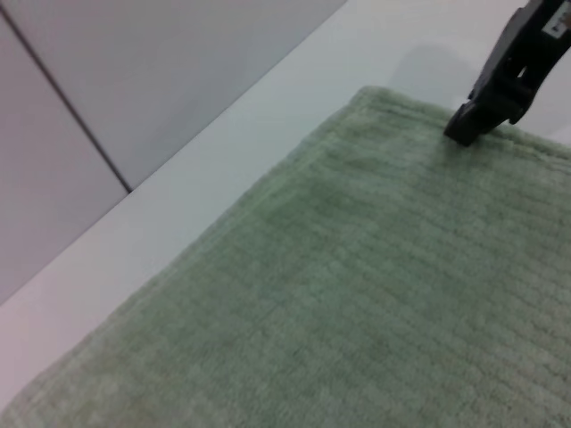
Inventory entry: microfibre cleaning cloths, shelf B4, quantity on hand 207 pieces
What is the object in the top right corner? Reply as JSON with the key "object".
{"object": "black gripper finger"}

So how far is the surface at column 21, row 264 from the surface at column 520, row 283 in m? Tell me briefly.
About 0.329m.

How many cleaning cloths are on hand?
207 pieces

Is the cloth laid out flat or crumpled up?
The cloth is laid out mostly flat.

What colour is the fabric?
Greyish green

